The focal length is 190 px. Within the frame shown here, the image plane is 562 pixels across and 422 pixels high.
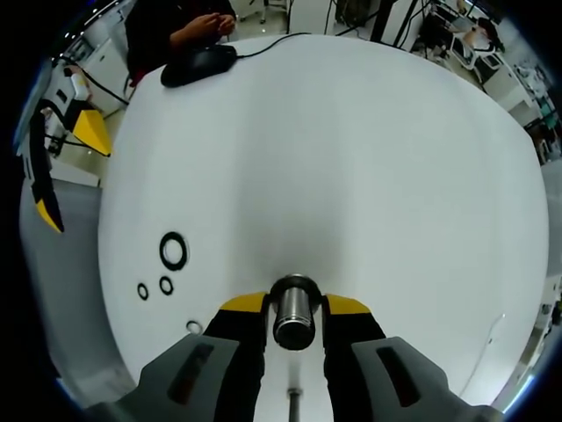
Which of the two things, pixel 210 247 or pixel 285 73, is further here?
pixel 285 73

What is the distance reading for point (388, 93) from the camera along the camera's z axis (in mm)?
155

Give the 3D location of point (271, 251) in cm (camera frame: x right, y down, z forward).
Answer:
(-1.2, 2.7, 14.0)

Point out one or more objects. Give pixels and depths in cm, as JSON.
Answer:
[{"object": "large bolt", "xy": [294, 317], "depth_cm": 7.4}]

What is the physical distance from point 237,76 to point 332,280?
23.1 cm

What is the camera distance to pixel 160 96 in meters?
0.172

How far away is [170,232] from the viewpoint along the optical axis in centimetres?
14.6

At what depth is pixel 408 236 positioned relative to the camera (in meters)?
0.136

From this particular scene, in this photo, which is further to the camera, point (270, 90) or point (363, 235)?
point (270, 90)

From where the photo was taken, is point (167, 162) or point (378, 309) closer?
point (378, 309)

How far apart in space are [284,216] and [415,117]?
0.595 ft

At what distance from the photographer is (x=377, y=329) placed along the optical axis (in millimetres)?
64

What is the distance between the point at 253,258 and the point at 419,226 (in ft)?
0.478

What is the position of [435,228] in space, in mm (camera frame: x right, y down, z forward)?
(138, 12, 135)

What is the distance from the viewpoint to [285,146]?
15.1cm

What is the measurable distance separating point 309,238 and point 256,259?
0.044 m

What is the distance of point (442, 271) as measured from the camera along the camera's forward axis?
5.07 inches

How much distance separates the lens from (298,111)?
0.155 m
